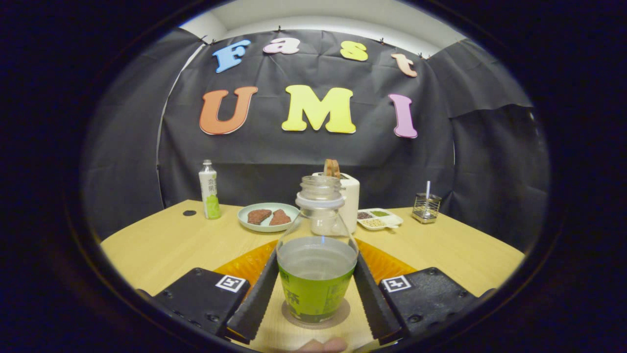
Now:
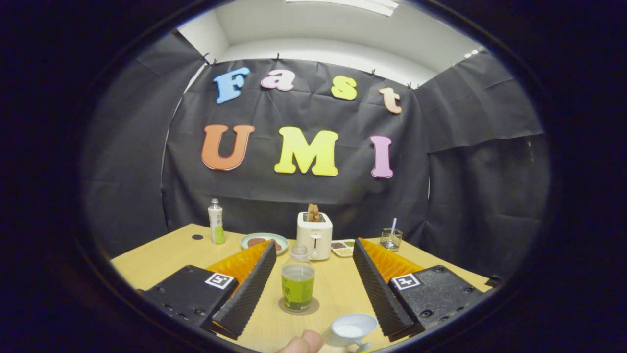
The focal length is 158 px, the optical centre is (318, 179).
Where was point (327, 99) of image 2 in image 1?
[337, 60]
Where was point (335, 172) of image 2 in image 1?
[353, 129]
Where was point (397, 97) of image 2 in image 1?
[410, 62]
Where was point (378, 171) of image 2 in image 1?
[402, 130]
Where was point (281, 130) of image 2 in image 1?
[288, 88]
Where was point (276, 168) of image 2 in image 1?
[284, 126]
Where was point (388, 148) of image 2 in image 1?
[409, 107]
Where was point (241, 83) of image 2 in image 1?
[242, 52]
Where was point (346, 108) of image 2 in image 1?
[358, 68]
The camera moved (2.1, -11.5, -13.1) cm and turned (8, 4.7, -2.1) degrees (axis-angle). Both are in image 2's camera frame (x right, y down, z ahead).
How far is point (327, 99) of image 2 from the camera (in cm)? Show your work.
Same point in image 1: (337, 60)
Lens distortion: too large to triangulate
Estimated depth ≈ 90.1 cm
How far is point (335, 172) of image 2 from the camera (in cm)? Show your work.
Same point in image 1: (353, 129)
Lens distortion: too large to triangulate
Estimated depth ≈ 86.4 cm
